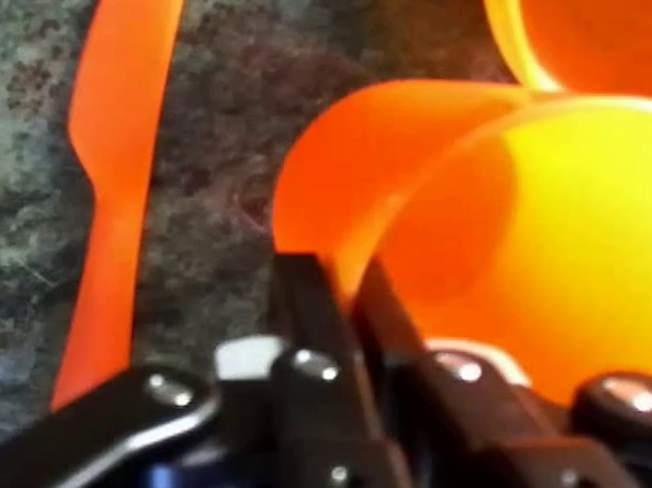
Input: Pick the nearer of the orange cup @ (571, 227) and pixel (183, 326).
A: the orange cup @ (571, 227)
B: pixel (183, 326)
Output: A
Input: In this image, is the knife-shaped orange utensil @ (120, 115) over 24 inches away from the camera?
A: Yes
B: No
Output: B
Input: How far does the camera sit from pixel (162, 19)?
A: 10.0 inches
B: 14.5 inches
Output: A
